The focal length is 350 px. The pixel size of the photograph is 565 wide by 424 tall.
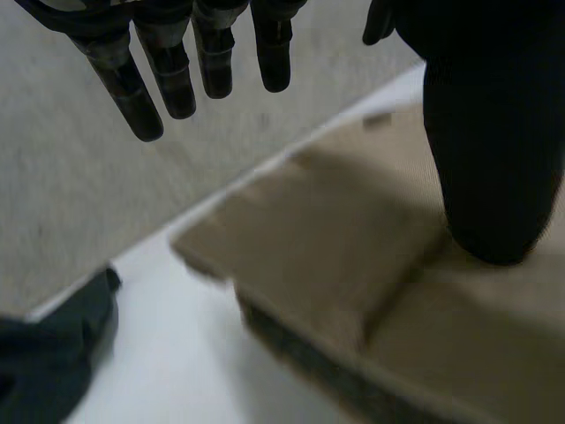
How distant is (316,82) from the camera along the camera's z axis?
0.708m

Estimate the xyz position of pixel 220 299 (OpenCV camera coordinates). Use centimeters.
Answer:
(-5.5, 7.4, 30.5)

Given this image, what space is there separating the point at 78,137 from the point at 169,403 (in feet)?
1.525

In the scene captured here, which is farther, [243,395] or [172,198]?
[172,198]

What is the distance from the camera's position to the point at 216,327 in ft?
0.891

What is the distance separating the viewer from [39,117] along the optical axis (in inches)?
19.99

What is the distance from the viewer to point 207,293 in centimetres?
32.2

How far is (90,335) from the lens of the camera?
307mm

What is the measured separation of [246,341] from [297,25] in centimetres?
62.8

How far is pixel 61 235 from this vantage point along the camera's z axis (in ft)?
1.791

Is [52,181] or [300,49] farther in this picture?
[300,49]

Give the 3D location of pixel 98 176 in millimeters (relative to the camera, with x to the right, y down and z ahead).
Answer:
(-298, -63, 556)

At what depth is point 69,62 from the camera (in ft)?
1.684

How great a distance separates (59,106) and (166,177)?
0.612 feet

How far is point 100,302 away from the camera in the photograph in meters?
0.364

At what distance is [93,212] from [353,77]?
578mm

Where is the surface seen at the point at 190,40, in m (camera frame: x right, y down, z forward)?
(-0.158, -0.297, 0.584)

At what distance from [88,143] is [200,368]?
0.449 m

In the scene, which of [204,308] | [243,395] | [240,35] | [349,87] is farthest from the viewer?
[349,87]

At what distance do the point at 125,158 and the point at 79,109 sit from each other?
0.097 meters

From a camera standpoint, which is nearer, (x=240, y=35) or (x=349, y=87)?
(x=240, y=35)

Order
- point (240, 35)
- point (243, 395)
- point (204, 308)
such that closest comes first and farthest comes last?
point (243, 395) → point (204, 308) → point (240, 35)

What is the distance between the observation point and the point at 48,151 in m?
0.520
